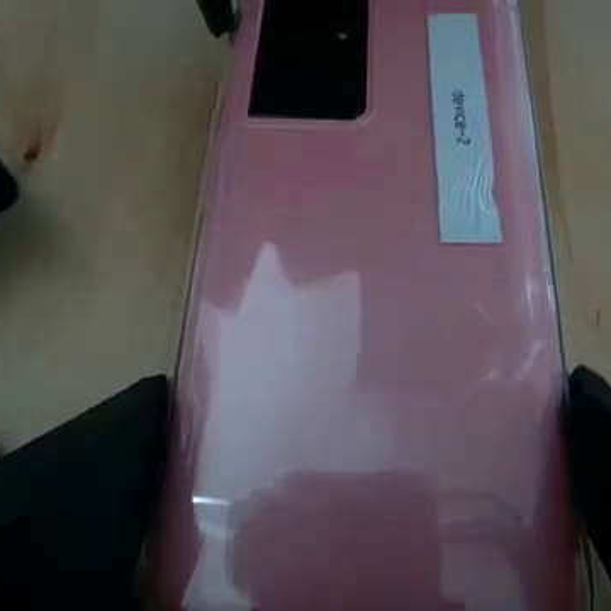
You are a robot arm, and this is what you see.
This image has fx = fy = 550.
Laterally, the small grey label @ [469, 223] lies away from the gripper tips by 2 centimetres right.
Relative to where the jaws point in the wrist view, the small grey label @ [469, 223] is 3 centimetres up.
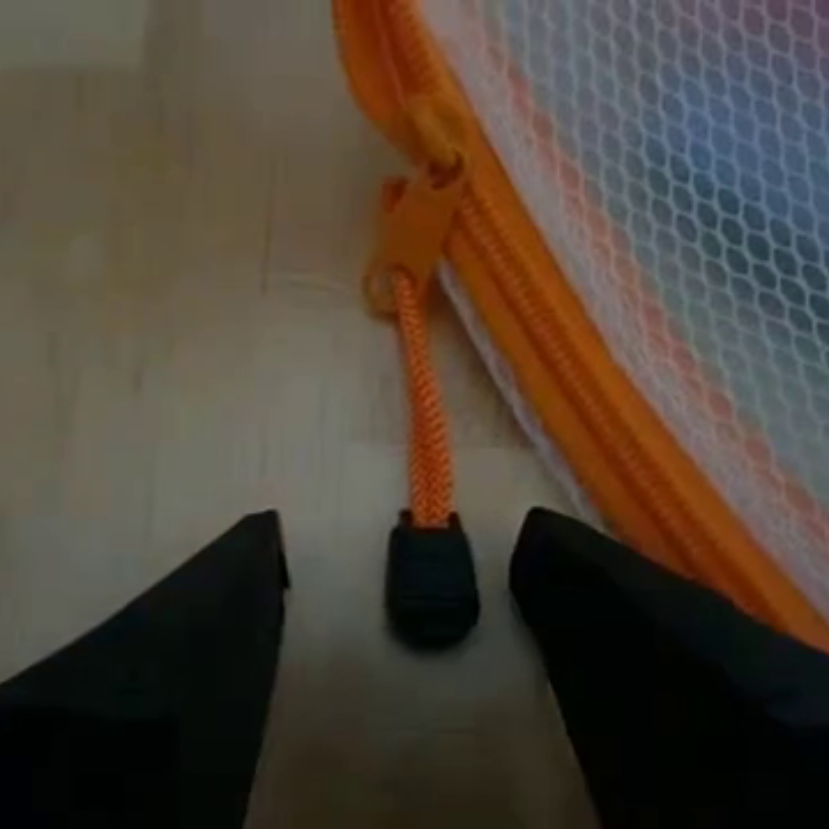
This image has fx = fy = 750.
Laterally, the orange zipper @ [657, 498] lies away from the gripper tips by 3 centimetres right.
Relative to where the jaws point in the wrist view, the orange zipper @ [657, 498] is 1 centimetre up.
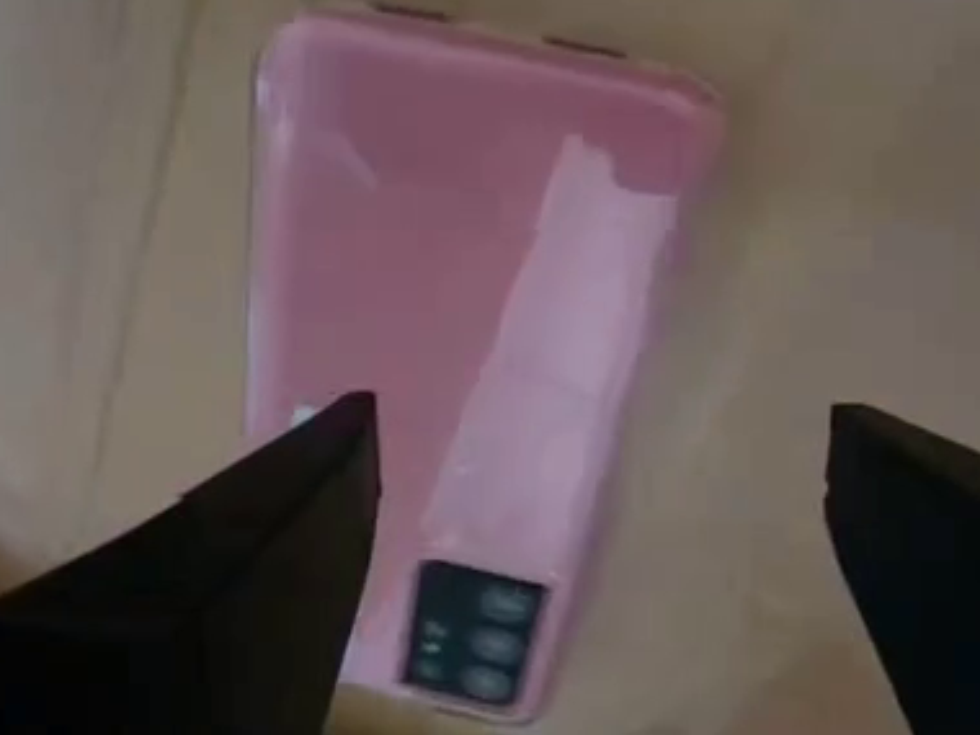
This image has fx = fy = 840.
Relative to where the jaws point in the wrist view, the pink case @ [480, 163] is 3 centimetres up.
